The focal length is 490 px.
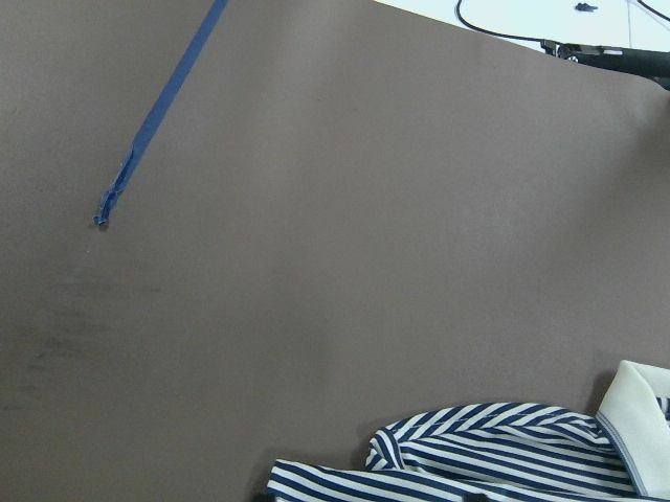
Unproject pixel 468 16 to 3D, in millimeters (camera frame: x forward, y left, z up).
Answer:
(560, -153, 274)

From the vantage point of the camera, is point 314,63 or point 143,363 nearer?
point 143,363

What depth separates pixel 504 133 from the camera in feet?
1.15

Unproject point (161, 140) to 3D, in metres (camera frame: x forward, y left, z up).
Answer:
(0.305, 0.109, 0.071)

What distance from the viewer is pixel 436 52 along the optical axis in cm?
37.5

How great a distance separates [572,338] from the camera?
28.7cm

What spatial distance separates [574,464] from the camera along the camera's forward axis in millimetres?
254

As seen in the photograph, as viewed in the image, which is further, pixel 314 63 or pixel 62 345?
pixel 314 63

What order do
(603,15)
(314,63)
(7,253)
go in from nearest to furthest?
(7,253)
(314,63)
(603,15)

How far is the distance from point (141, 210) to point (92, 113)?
0.08m

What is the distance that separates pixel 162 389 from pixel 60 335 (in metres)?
0.06

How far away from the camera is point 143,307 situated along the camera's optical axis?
258 millimetres

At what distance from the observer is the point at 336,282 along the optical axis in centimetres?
28.0

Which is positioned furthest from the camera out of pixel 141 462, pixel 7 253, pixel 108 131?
pixel 108 131

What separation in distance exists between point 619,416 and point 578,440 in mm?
30

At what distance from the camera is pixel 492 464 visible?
0.24 m

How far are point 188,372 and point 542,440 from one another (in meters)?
0.19

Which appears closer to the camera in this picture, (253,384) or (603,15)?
(253,384)

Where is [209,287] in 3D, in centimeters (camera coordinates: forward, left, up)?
(26.8, 6.9, -1.8)

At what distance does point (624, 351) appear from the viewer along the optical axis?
0.29 meters

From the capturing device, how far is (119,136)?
302 millimetres

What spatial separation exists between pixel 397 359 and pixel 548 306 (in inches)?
3.99

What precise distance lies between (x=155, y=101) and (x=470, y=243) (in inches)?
8.74
